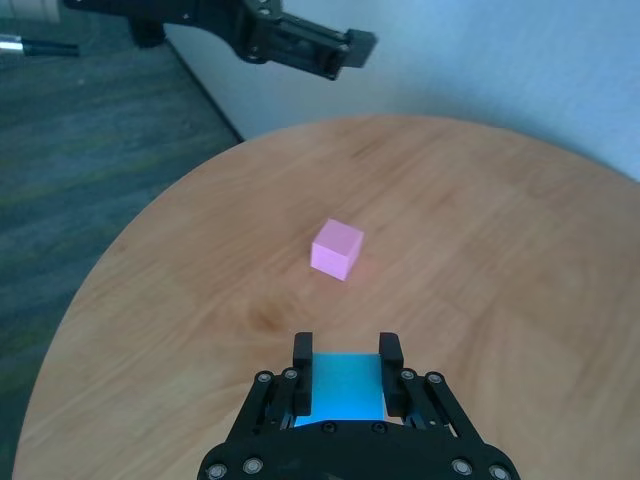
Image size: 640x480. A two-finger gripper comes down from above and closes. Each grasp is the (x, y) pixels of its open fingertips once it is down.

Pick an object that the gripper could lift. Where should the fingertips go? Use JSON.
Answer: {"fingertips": [[306, 243], [365, 269]]}

